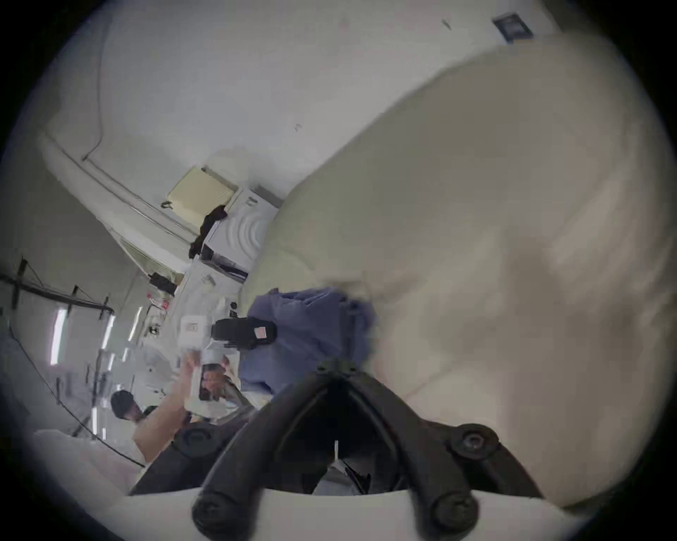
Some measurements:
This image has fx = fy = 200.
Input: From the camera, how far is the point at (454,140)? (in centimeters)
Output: 28.8 cm.
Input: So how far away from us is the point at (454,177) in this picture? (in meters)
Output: 0.253 m.
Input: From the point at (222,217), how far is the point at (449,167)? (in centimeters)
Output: 129.7 cm.
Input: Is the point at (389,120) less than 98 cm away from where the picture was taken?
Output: Yes.
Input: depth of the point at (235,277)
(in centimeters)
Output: 117.8 cm.
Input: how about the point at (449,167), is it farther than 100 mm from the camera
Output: Yes.
